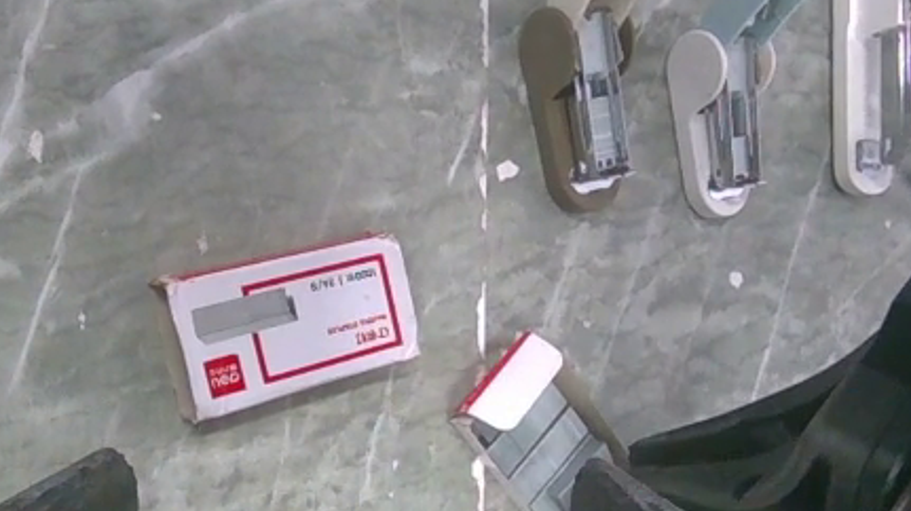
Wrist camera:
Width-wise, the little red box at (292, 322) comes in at 3.7 centimeters.
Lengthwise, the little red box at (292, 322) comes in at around 6.7 centimeters.
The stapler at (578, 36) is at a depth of 28.1 centimeters.
